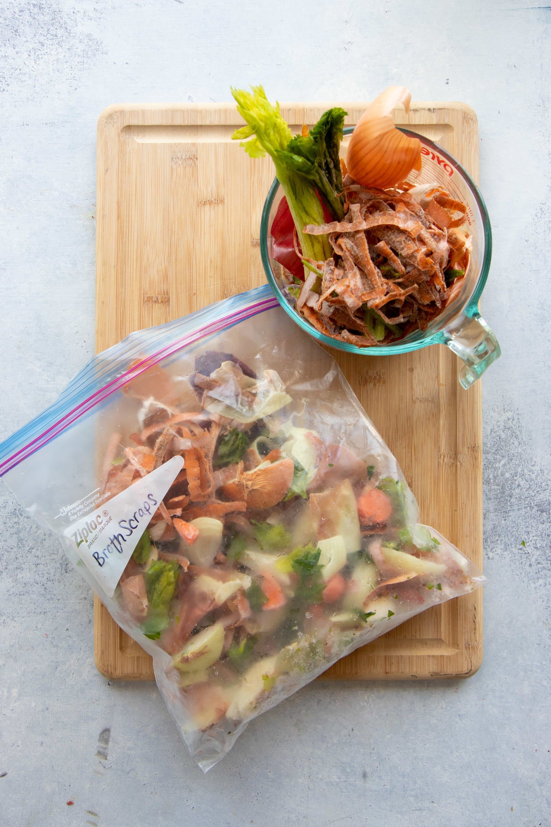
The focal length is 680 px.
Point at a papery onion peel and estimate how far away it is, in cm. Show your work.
Pixel: (382, 143)
Edges: (376, 186), (391, 86)
Size in the image = sqrt((391 - 376)**2 + (186 - 86)**2) = 101 px
Actual size ~ 6.8 cm
Distance = focal length * actual size / size in the image = 680 * 6.8 / 101 = 45.8 cm
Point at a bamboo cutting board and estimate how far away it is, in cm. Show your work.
Pixel: (214, 260)
Edges: (148, 107), (474, 669)
Size in the image = sqrt((474 - 148)**2 + (669 - 107)**2) = 650 px
Actual size ~ 53.7 cm
Distance = focal length * actual size / size in the image = 680 * 53.7 / 650 = 56.2 cm
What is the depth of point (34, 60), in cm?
59.3
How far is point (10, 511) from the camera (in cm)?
59.7
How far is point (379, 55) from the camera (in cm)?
58.4
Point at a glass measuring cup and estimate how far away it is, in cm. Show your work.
Pixel: (461, 310)
Edges: (275, 181), (500, 352)
Size in the image = sqrt((500 - 275)**2 + (352 - 181)**2) = 283 px
Actual size ~ 20.5 cm
Distance = focal length * actual size / size in the image = 680 * 20.5 / 283 = 49.3 cm
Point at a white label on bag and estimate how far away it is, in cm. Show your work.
Pixel: (120, 524)
Edges: (87, 567), (176, 456)
Size in the image = sqrt((176 - 87)**2 + (567 - 456)**2) = 142 px
Actual size ~ 10.1 cm
Distance = focal length * actual size / size in the image = 680 * 10.1 / 142 = 48.4 cm
